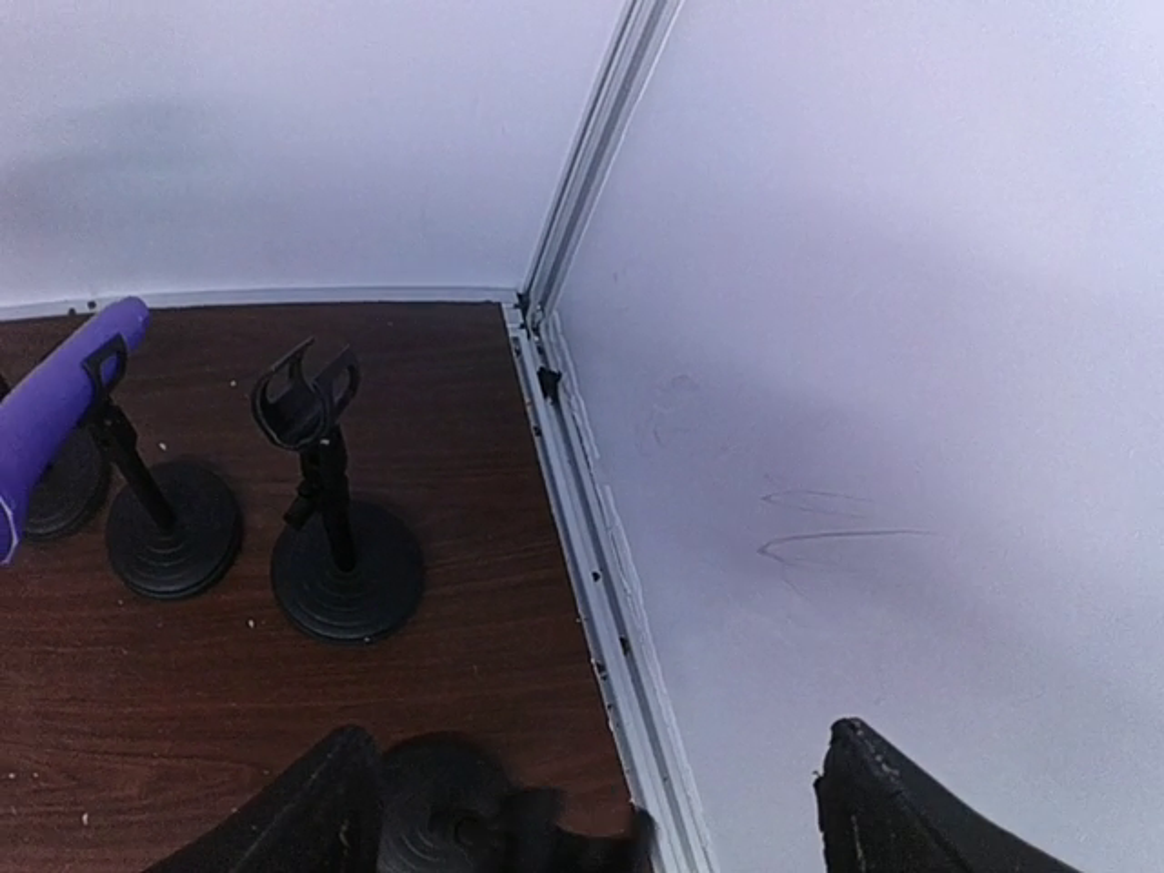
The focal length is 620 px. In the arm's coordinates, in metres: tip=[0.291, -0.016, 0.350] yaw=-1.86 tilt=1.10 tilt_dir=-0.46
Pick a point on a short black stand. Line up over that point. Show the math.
Short black stand: at (346, 562)
Spot straight below the gripper: (445, 812)
Gap right in the image ~ -0.086 m
Gap up in the image ~ 0.160 m
Image right, in the arm's axes = (cos(yaw), sin(yaw)) = (cos(-1.86), sin(-1.86)) = (-0.285, -0.958)
Image up, in the arm's axes = (-sin(yaw), cos(yaw)) = (0.958, -0.285)
Move = gap right * image right + gap up * image up = -0.086 * (-0.285, -0.958) + 0.160 * (0.958, -0.285) = (0.178, 0.037) m
Target = tip + move = (0.291, -0.016) + (0.178, 0.037) = (0.469, 0.021) m
Distance to move = sqrt(0.178**2 + 0.037**2) = 0.182 m
Lined up before moving (within 0.02 m)? 0.182 >= 0.02, so no
